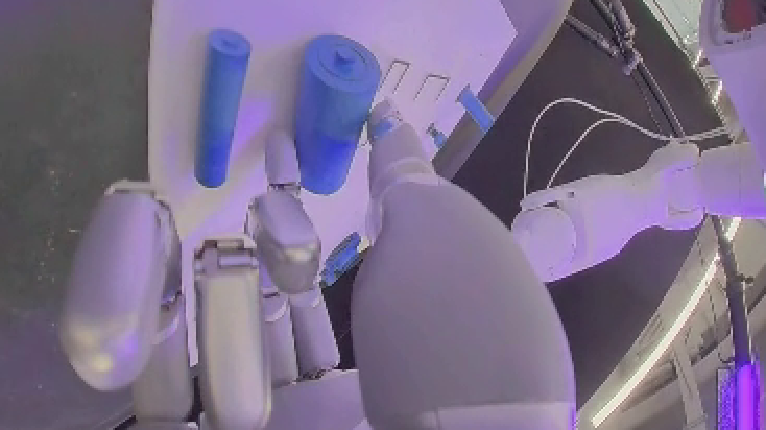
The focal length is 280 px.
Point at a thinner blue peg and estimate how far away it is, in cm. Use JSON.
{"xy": [222, 107], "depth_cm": 8.4}
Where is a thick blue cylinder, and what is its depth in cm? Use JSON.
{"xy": [332, 111], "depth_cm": 10.9}
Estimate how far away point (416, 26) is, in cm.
15.6
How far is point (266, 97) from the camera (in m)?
0.117
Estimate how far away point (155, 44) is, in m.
0.068
